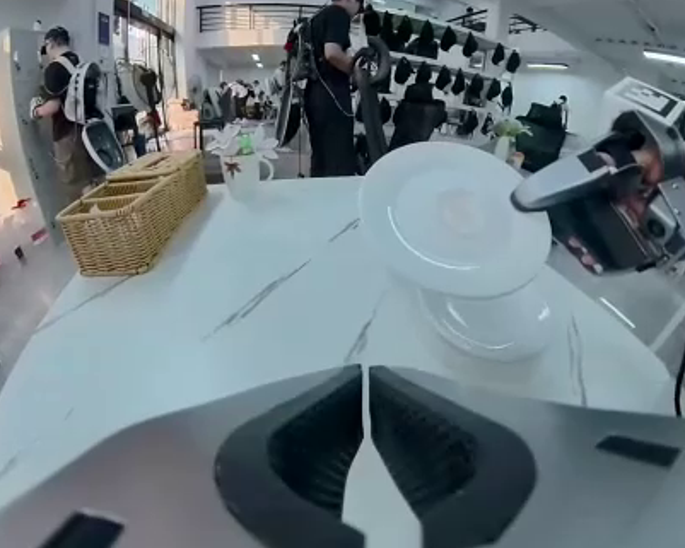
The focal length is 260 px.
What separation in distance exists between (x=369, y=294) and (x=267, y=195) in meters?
0.356

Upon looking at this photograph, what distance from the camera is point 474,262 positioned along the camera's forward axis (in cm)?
17.9

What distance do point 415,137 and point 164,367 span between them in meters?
2.288

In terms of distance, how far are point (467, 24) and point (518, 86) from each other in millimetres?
1767

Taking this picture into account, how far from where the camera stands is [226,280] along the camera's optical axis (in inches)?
12.01

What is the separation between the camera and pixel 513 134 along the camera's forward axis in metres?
1.121

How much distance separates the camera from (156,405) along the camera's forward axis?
0.584ft

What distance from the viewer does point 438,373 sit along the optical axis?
8.42 inches

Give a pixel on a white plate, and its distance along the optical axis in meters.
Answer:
(453, 215), 0.195 meters

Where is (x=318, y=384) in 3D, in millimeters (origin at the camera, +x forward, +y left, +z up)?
(95, 9, -42)

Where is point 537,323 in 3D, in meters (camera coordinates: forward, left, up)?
(0.246, -0.217, -0.062)

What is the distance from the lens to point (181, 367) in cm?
20.9

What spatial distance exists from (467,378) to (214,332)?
239mm

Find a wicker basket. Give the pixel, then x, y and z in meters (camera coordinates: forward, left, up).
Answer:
[134,212], at (0.268, 0.260, 0.068)

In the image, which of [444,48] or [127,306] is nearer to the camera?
[127,306]

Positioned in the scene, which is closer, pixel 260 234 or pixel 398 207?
pixel 398 207

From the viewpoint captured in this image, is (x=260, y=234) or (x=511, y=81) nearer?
(x=260, y=234)

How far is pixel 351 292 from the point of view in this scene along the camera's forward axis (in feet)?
0.975

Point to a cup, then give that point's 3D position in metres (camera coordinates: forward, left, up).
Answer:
(246, 164), at (0.460, 0.190, 0.209)

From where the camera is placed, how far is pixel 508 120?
43.82 inches
